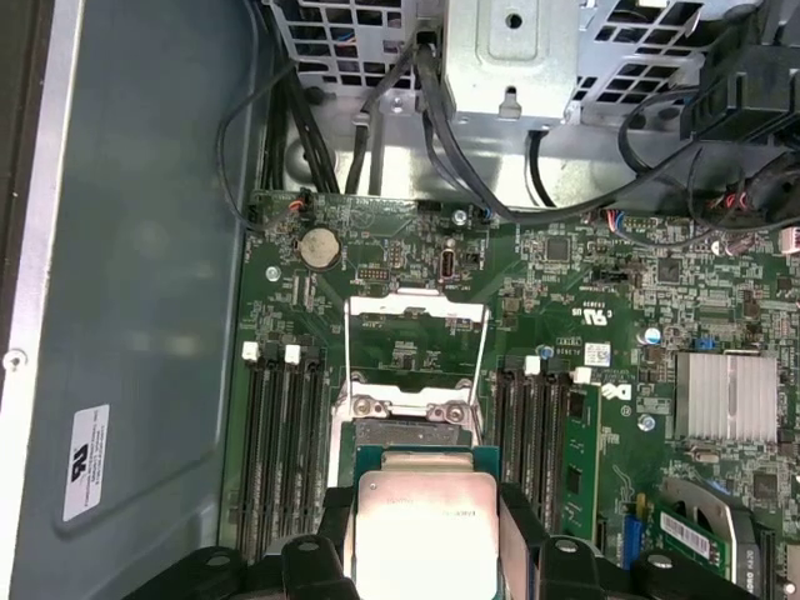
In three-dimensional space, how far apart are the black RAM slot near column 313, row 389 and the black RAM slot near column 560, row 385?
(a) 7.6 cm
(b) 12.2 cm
b

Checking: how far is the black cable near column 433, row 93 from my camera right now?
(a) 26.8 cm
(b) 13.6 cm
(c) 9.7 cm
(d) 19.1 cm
d

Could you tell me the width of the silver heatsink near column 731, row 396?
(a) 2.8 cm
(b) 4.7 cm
b

